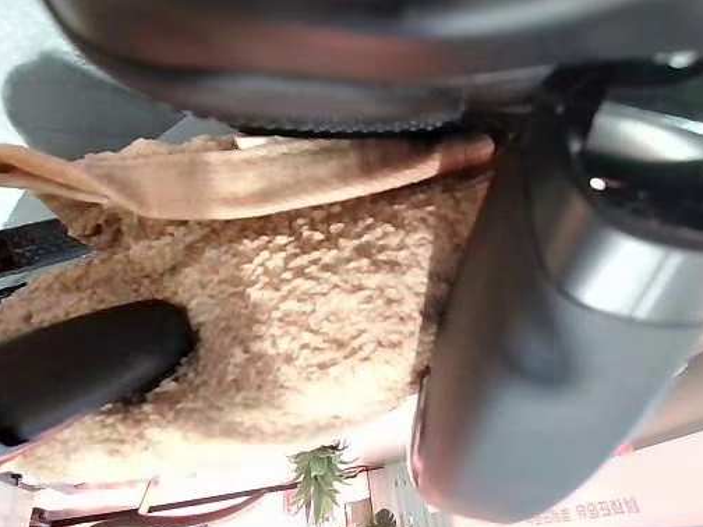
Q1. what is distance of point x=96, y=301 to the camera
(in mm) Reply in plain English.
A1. Along the camera's viewing axis, point x=96, y=301 is 110 mm out.

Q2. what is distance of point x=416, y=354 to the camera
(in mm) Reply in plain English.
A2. Along the camera's viewing axis, point x=416, y=354 is 90 mm out.

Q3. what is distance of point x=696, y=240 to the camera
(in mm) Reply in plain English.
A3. Along the camera's viewing axis, point x=696, y=240 is 48 mm out.

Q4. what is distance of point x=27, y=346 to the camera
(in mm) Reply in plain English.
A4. Along the camera's viewing axis, point x=27, y=346 is 100 mm out.

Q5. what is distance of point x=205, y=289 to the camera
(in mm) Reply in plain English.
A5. Along the camera's viewing axis, point x=205, y=289 is 98 mm out.

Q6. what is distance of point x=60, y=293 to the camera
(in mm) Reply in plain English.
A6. Along the camera's viewing axis, point x=60, y=293 is 115 mm out.

